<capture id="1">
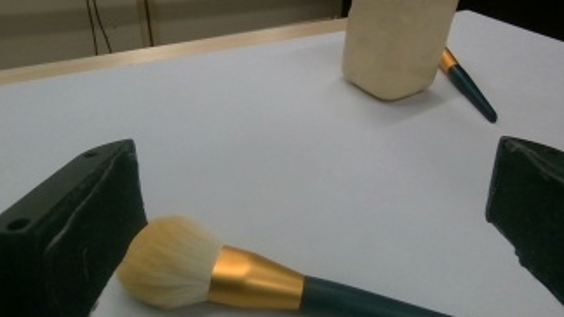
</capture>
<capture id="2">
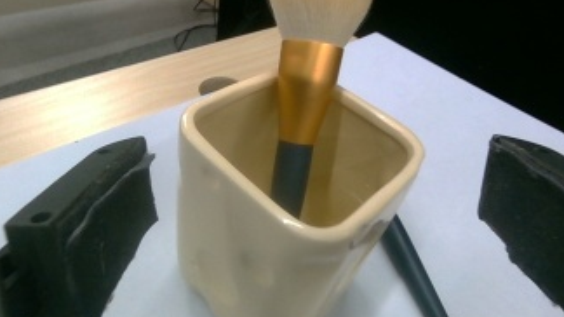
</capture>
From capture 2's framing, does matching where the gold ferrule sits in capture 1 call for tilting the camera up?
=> yes
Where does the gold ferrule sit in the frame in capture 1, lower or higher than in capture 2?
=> lower
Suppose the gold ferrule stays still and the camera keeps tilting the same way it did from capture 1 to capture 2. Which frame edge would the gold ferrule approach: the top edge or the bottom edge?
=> the top edge
